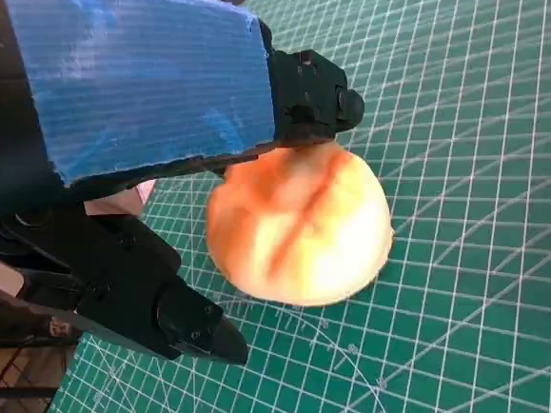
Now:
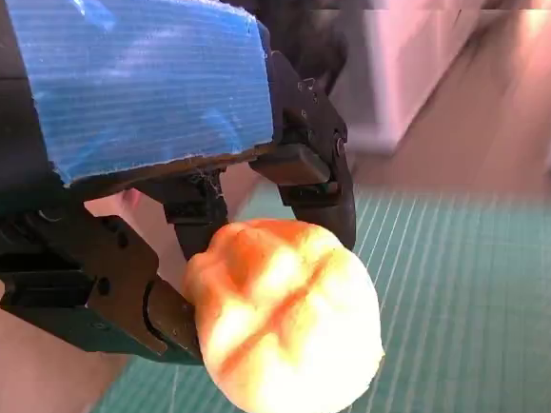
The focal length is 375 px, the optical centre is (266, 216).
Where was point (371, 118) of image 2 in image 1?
out of view
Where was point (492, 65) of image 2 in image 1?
out of view
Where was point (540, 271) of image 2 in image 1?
out of view
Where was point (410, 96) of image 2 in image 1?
out of view
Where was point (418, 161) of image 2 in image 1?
out of view
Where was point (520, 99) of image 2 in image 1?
out of view
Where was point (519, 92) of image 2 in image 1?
out of view
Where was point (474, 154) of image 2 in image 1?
out of view
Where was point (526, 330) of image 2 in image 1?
out of view
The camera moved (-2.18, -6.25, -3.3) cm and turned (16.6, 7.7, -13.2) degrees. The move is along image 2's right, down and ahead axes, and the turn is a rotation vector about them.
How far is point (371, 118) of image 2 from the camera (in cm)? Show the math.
Match in image 1: out of view, so can't triangulate
Depth ≈ 138.3 cm
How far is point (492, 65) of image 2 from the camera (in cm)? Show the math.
Match in image 1: out of view, so can't triangulate
Depth ≈ 160.5 cm
